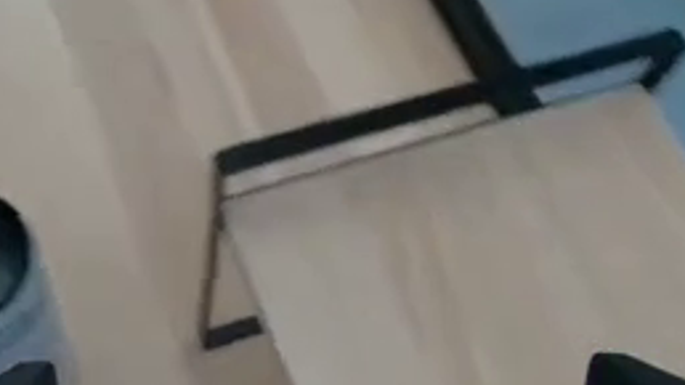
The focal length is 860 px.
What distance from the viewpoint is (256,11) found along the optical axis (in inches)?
22.41

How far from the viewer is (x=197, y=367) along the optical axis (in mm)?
443

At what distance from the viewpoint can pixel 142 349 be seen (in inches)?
17.39

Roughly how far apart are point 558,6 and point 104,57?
54.48 inches

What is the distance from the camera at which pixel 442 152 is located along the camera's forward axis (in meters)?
0.359

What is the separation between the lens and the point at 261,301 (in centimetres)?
31.2

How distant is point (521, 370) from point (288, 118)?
0.260 metres

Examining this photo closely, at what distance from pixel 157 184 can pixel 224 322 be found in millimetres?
93

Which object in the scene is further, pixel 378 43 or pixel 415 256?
pixel 378 43

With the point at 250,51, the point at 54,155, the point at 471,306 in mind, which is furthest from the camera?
the point at 250,51

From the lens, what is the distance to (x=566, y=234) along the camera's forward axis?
0.350 meters

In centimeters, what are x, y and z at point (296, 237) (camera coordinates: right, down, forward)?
(-1.8, 1.7, 32.8)

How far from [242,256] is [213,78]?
0.789 feet

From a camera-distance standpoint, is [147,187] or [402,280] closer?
[402,280]

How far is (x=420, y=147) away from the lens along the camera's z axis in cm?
35.9

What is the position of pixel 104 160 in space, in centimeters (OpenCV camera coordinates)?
(-13.9, -1.9, 49.3)

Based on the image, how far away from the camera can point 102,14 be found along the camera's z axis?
54.6 centimetres
